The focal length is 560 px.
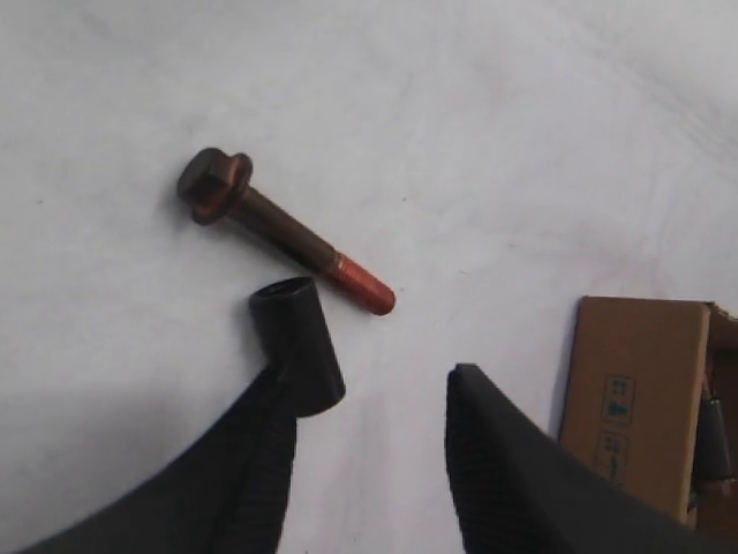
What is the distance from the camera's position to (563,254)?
244 mm

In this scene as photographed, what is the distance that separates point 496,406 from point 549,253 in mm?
147

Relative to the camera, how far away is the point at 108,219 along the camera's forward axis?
0.444ft

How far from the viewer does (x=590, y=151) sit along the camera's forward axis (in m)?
0.256

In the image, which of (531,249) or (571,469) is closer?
(571,469)

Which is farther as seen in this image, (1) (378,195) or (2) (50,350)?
(1) (378,195)

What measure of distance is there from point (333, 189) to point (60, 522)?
109 mm

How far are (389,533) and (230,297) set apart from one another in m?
0.097

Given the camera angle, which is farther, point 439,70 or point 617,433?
point 617,433

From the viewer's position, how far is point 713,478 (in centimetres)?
26.9

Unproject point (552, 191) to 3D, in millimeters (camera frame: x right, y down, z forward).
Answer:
(75, -26, 240)

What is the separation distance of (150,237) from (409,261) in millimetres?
85

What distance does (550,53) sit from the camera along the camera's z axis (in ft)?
0.782

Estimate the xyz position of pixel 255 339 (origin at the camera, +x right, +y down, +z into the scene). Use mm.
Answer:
(-33, 24, 158)

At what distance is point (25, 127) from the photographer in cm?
12.5

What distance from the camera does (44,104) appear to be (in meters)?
0.127

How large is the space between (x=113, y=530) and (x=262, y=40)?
129 millimetres

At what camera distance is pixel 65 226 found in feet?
0.426

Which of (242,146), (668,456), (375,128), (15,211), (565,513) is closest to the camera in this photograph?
(565,513)

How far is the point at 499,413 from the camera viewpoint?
0.329ft

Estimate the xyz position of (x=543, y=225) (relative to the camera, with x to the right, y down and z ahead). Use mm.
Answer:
(70, -11, 236)

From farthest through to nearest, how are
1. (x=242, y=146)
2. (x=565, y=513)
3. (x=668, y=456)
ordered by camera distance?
(x=668, y=456) → (x=242, y=146) → (x=565, y=513)

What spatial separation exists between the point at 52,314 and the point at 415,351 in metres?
0.110
